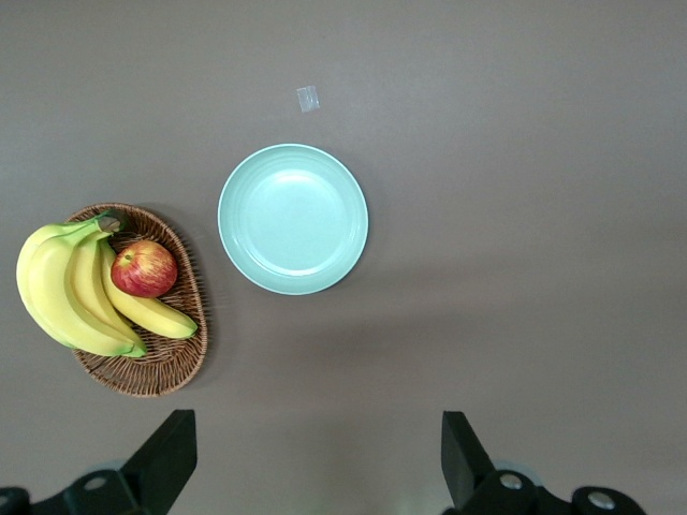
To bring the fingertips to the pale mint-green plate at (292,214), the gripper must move 6 cm left, 9 cm up and 41 cm forward.
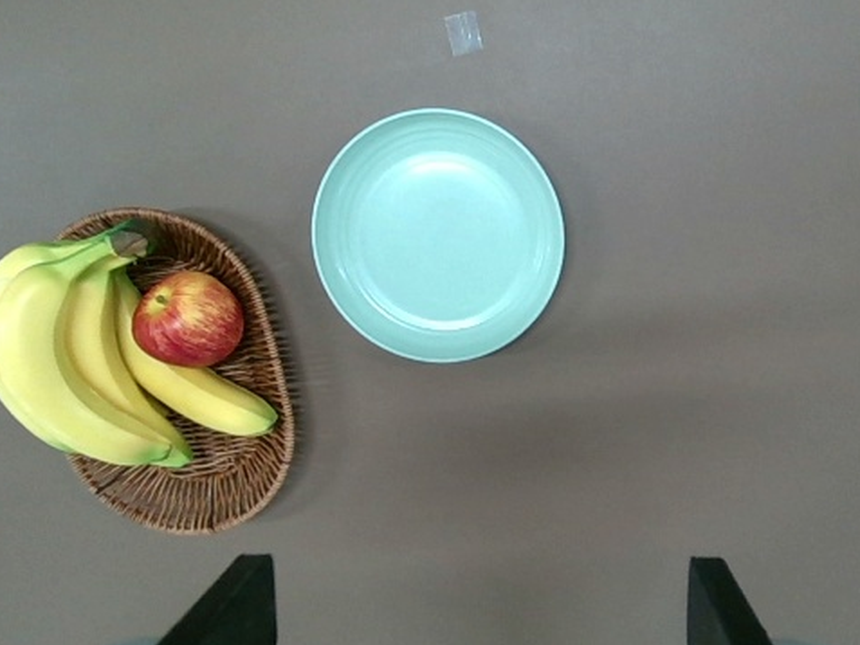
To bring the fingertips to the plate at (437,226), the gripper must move 6 cm left, 9 cm up and 41 cm forward.
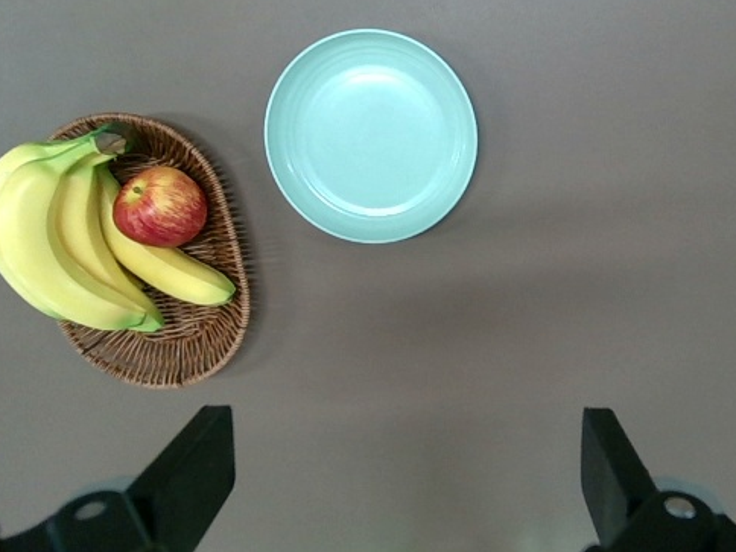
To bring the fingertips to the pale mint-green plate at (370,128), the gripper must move 6 cm left, 9 cm up and 41 cm forward.
